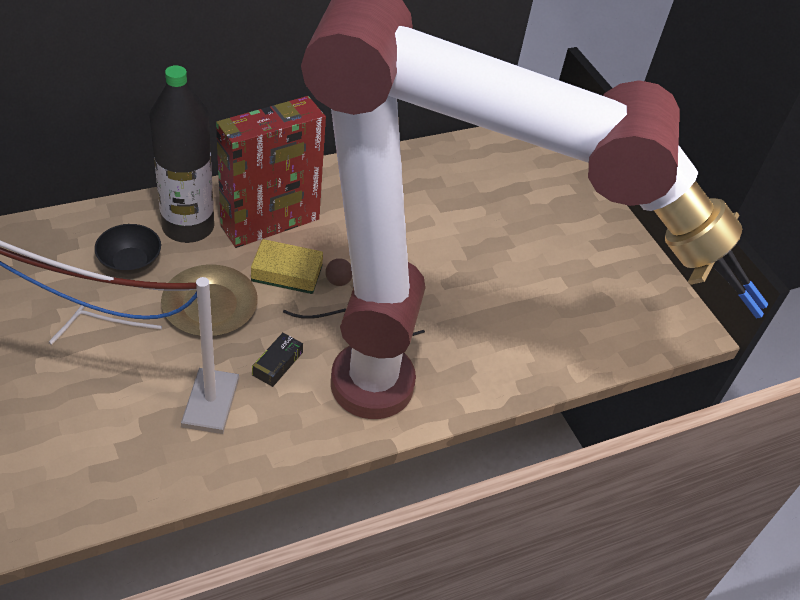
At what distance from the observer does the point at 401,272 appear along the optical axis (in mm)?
1217

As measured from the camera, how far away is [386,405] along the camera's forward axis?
137.2 cm

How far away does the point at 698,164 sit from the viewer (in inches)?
87.97

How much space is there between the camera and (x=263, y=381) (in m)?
1.41

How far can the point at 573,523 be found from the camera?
1247 millimetres

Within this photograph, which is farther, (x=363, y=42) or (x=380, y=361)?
(x=380, y=361)

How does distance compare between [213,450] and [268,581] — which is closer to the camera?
[268,581]

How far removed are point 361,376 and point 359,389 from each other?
0.03 meters

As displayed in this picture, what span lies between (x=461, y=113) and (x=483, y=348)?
0.57 meters

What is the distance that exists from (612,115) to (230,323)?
70.3 centimetres

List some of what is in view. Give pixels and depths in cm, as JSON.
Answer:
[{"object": "sponge", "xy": [287, 266], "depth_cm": 152.7}, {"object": "plate", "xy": [225, 299], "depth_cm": 150.8}]

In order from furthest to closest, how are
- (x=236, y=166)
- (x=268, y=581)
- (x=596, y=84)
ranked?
(x=596, y=84)
(x=236, y=166)
(x=268, y=581)

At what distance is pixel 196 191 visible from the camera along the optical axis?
150.9cm

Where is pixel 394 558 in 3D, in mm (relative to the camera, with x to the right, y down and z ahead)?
(-6, 299, 1095)

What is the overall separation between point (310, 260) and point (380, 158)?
19.59 inches

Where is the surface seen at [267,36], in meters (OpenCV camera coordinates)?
(-0.246, -0.488, 1.756)

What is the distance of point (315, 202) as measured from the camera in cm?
161.9

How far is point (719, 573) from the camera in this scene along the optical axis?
1.76 metres
